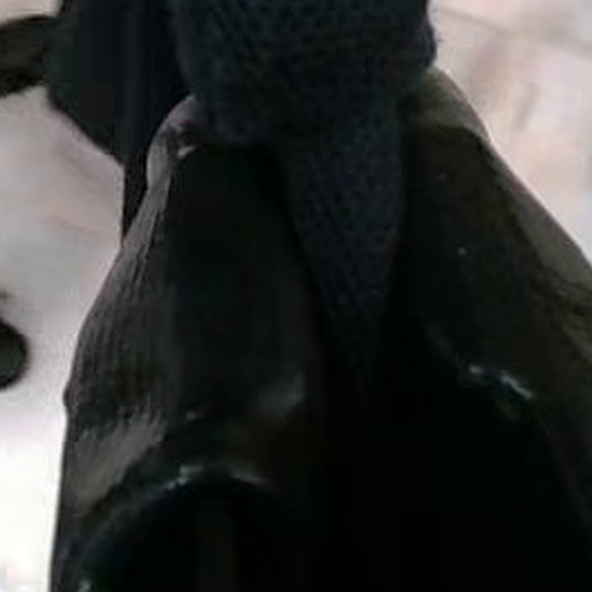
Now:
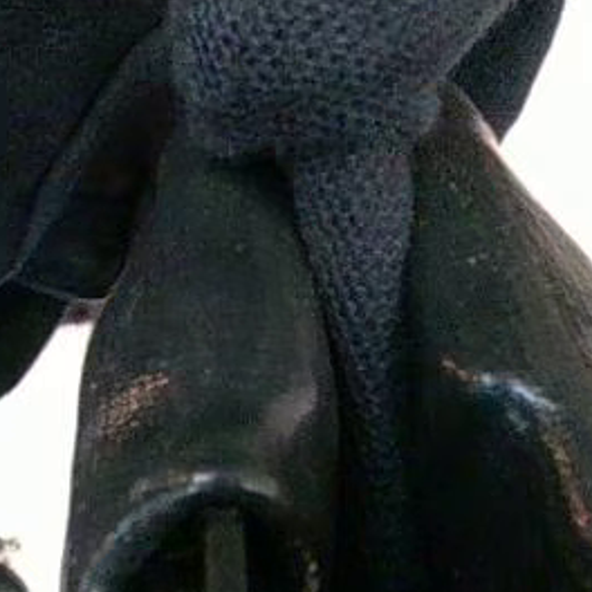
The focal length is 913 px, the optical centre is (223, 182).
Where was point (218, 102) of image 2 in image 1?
on the gripper
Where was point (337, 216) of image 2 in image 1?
moved
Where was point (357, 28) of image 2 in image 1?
moved
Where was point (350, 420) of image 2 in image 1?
on the gripper
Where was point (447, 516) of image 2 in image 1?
on the gripper
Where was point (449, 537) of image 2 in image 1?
on the gripper
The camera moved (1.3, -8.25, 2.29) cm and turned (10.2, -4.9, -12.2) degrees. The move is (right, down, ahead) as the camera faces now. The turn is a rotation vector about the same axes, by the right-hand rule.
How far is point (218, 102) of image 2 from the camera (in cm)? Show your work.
Same point in image 1: it moves with the camera, so can't triangulate
Estimated depth ≈ 6.3 cm
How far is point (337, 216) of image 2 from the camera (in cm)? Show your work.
Same point in image 1: it moved, so can't triangulate
Estimated depth ≈ 6.3 cm
